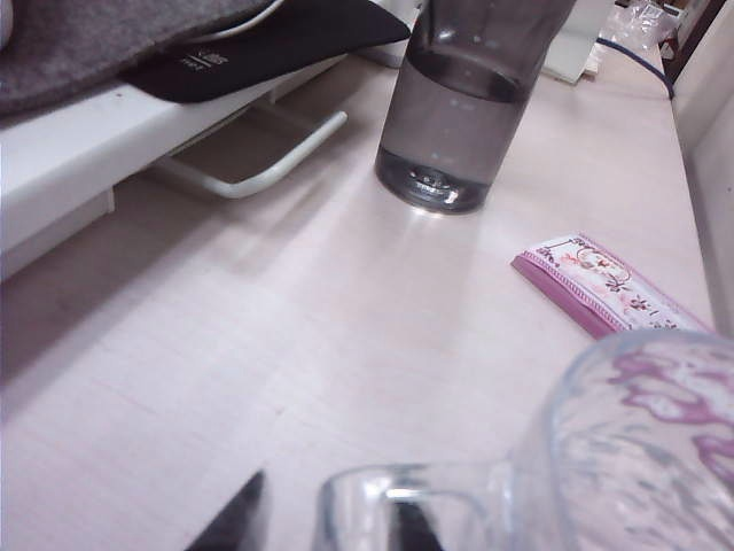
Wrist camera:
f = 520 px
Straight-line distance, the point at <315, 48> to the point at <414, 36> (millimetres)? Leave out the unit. 49
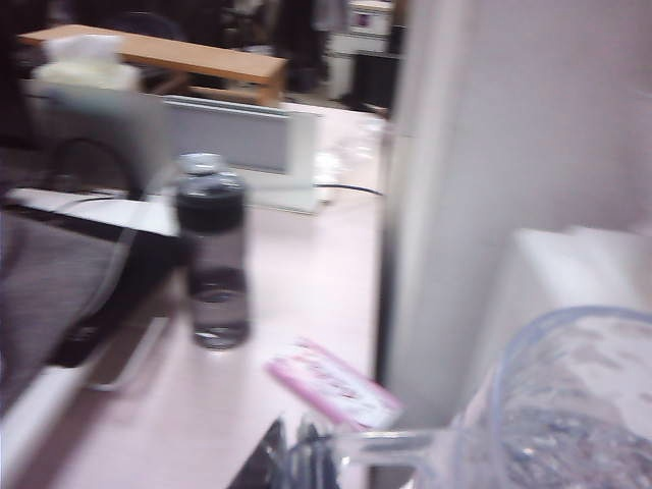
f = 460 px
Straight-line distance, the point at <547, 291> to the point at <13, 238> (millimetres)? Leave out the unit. 498
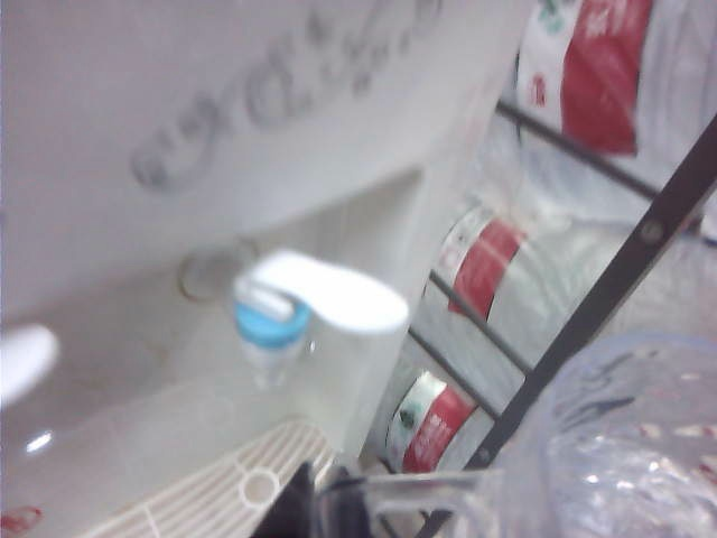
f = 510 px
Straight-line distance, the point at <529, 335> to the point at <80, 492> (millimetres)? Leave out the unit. 371
